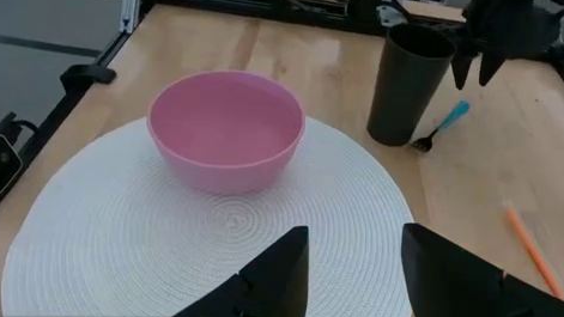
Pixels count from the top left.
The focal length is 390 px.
Between the spot at pixel (279, 244) and the spot at pixel (346, 303), the one more in the foreground is the spot at pixel (279, 244).
Measured from the camera, the dark cup at (407, 83) is 16 inches away.
The segment joining the dark cup at (407, 83) and the spot at pixel (37, 80) has a length of 75 inches.
Between the spot at pixel (374, 79) and the spot at pixel (34, 67), the one lying at greater depth is the spot at pixel (34, 67).
From the viewpoint of this photo, the spot at pixel (164, 2) is 27 inches away.
